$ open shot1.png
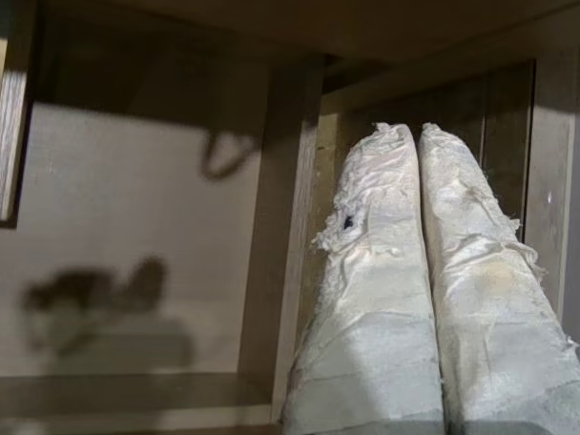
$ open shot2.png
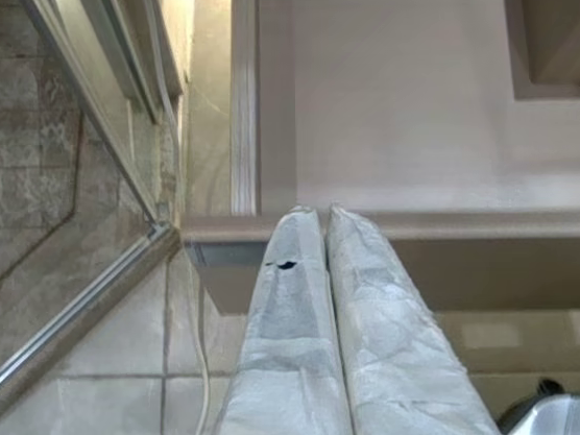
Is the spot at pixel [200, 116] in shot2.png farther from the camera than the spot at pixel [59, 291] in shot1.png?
yes

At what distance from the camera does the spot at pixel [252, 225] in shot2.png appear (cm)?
roughly 35.7 centimetres

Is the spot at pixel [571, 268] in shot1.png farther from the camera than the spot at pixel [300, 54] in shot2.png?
no

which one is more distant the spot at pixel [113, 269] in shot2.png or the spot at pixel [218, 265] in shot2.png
the spot at pixel [113, 269] in shot2.png

